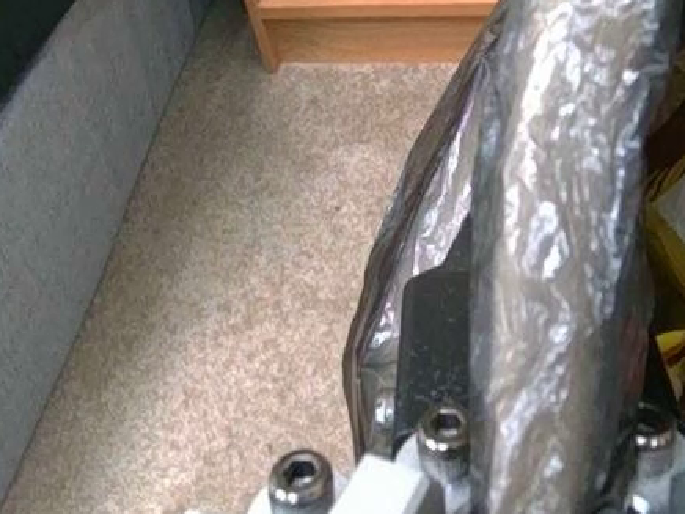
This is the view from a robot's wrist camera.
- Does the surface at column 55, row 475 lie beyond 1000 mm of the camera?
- No.
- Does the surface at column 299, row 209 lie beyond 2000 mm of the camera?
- No.
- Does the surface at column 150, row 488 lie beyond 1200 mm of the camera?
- No.
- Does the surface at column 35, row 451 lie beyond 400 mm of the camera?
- Yes.
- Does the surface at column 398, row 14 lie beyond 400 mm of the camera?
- Yes.
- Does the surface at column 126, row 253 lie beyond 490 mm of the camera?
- Yes.
